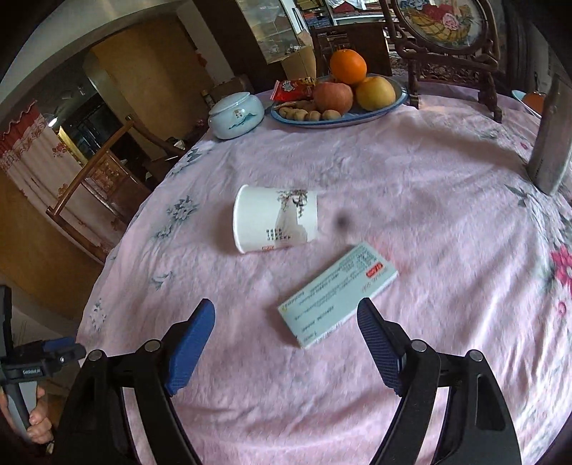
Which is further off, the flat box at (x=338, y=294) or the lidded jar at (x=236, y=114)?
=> Looking at the flat box at (x=338, y=294) and the lidded jar at (x=236, y=114), the one further back is the lidded jar.
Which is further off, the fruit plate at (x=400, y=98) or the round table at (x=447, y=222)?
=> Looking at the fruit plate at (x=400, y=98) and the round table at (x=447, y=222), the one further back is the fruit plate.
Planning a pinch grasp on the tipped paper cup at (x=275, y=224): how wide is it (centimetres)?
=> The true width of the tipped paper cup at (x=275, y=224) is 8.3 cm.
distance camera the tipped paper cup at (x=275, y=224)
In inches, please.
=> Measured from the camera, the tipped paper cup at (x=275, y=224) is 8.3 in away.
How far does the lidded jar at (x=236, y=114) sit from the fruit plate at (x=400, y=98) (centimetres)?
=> The fruit plate at (x=400, y=98) and the lidded jar at (x=236, y=114) are 34.4 cm apart.
